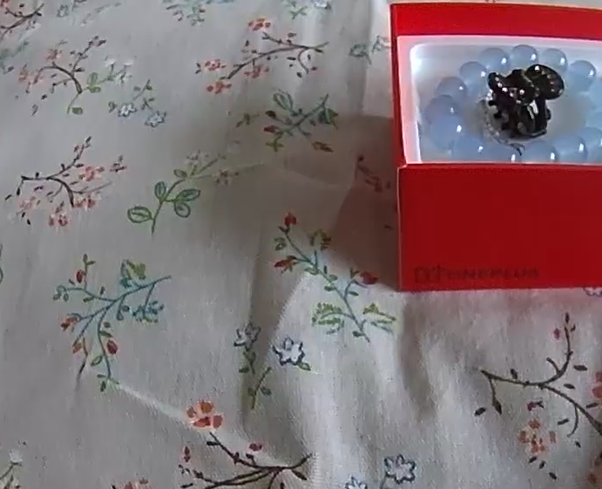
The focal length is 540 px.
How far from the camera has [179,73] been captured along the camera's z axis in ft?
1.00

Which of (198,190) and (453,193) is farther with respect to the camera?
(198,190)

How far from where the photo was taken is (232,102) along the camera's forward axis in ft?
0.93

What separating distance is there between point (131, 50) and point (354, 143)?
0.14 metres

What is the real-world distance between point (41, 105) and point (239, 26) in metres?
0.11

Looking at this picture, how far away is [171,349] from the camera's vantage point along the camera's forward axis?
207mm

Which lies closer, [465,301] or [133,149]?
[465,301]

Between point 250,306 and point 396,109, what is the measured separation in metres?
0.08

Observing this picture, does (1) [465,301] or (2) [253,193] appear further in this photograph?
(2) [253,193]

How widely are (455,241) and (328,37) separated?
15.4 cm

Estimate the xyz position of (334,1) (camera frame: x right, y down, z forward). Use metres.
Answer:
(0.014, -0.130, 0.323)

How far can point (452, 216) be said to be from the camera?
18.7 centimetres

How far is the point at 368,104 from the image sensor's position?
27.4 cm

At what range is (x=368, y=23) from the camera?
306 mm

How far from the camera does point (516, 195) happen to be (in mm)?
177

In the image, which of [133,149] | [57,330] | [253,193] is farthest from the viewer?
[133,149]

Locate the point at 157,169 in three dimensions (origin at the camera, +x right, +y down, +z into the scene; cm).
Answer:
(-6.0, -3.2, 26.3)

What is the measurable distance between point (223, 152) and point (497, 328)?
13.1 centimetres

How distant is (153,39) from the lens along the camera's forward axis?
1.071 ft

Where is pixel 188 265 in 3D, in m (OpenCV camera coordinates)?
(-0.040, 0.007, 0.227)

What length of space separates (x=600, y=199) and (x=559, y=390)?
61mm

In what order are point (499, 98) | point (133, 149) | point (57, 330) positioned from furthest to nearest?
point (133, 149) → point (57, 330) → point (499, 98)

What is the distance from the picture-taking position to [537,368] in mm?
188
